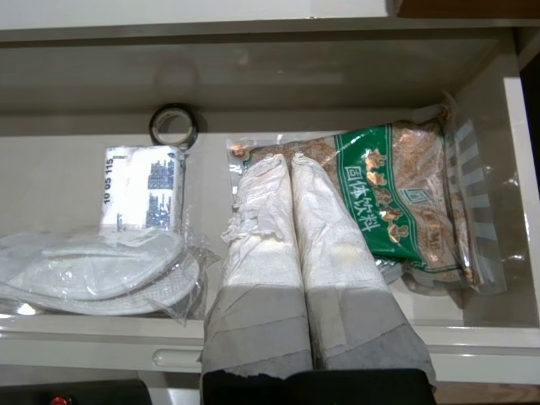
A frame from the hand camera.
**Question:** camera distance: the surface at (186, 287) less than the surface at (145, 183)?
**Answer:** yes

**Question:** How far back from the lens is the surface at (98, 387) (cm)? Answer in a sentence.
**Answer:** From the viewpoint of this photo, the surface at (98, 387) is 57.4 centimetres away.

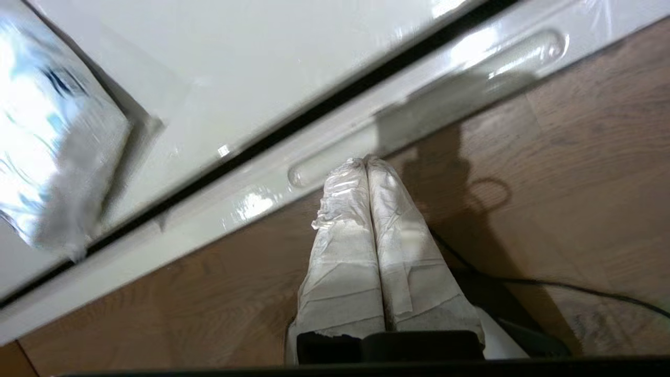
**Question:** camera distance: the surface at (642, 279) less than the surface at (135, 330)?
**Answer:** yes

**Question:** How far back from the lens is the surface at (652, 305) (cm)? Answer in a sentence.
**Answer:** From the viewpoint of this photo, the surface at (652, 305) is 64.6 centimetres away.

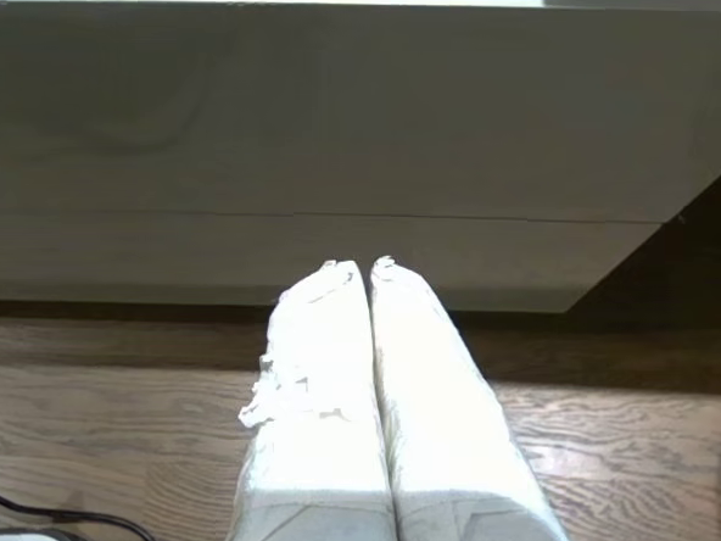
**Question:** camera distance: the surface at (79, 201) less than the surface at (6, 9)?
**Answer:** no

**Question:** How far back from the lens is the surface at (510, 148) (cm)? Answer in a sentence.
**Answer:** From the viewpoint of this photo, the surface at (510, 148) is 48.0 centimetres away.

